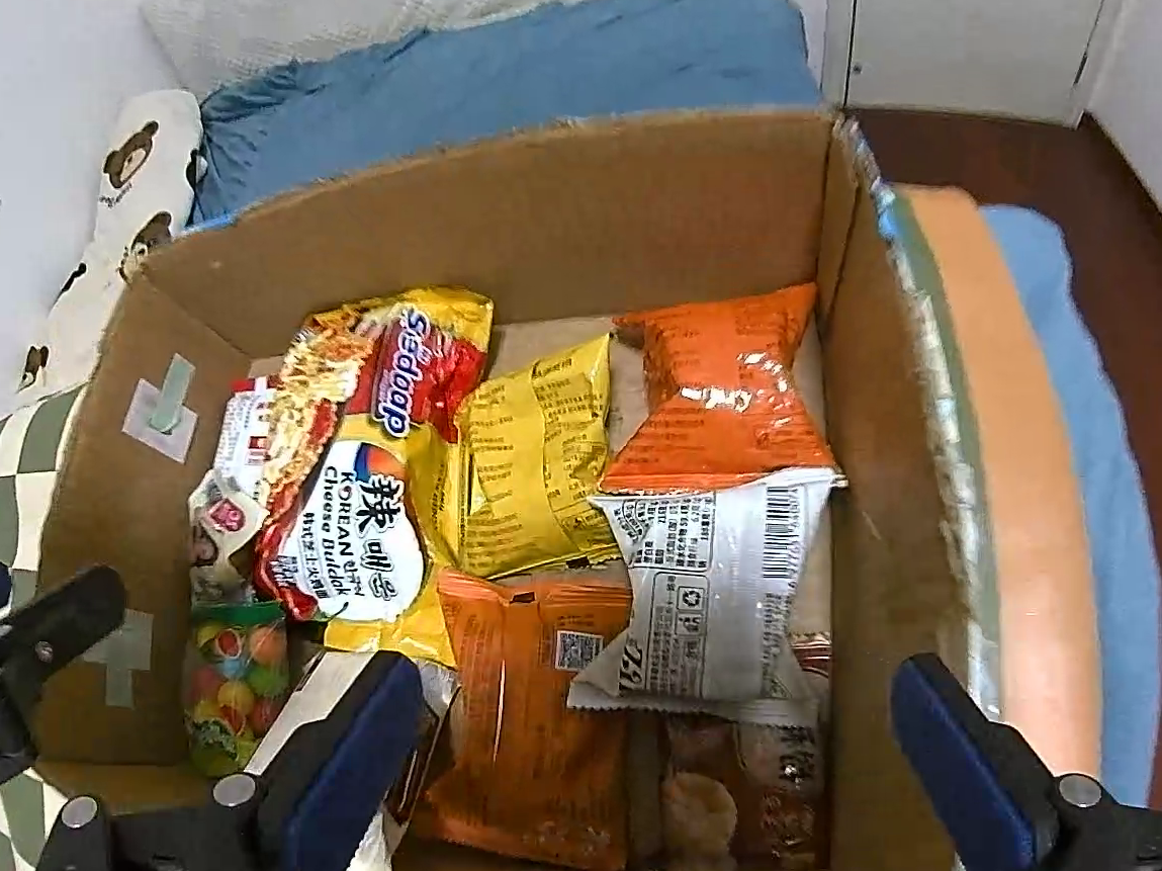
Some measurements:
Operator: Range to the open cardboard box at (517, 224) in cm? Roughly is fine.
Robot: 22 cm
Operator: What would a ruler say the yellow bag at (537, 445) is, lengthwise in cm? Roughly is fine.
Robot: 8 cm
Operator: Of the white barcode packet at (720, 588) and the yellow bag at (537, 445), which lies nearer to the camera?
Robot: the white barcode packet
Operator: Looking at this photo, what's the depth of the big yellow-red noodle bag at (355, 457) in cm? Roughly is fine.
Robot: 24 cm
